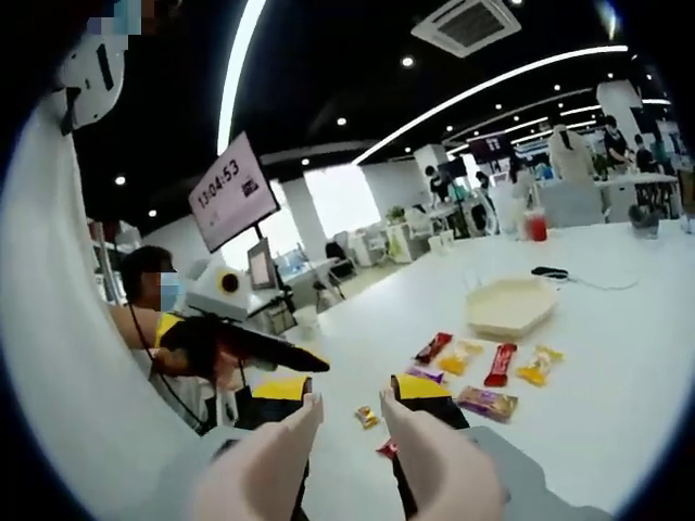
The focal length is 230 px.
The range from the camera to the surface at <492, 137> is 215.1 centimetres.
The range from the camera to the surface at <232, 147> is 71.3 centimetres.
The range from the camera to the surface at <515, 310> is 38.1 centimetres.
